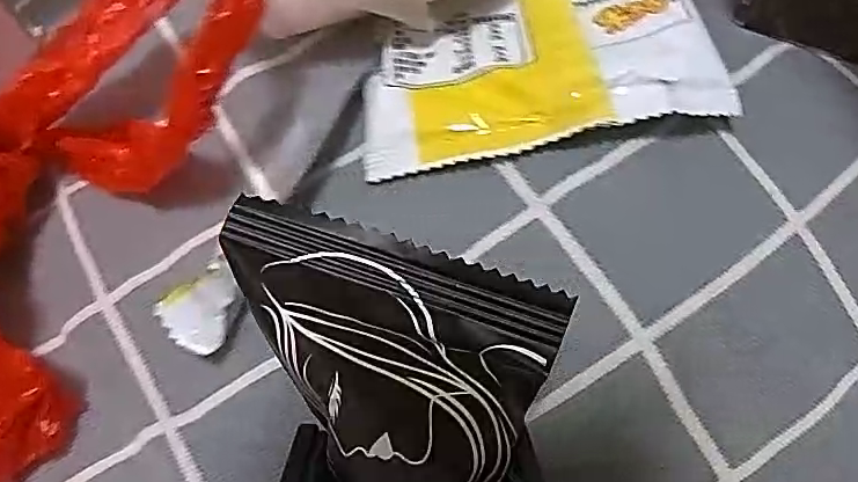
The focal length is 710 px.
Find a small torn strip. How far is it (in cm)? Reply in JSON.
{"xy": [197, 315], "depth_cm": 14.9}
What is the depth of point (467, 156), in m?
0.159
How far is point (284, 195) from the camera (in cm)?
16.6
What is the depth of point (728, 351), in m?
0.142
